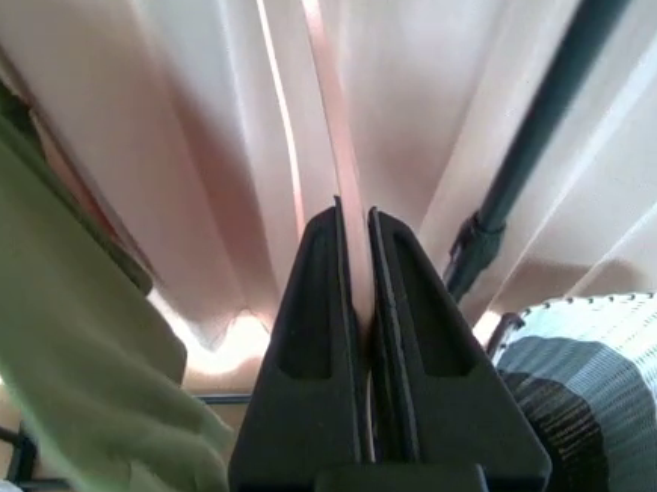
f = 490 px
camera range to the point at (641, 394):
78 centimetres
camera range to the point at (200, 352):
107 centimetres
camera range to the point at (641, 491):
73 centimetres
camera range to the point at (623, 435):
81 centimetres
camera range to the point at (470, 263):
38 centimetres
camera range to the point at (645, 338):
73 centimetres
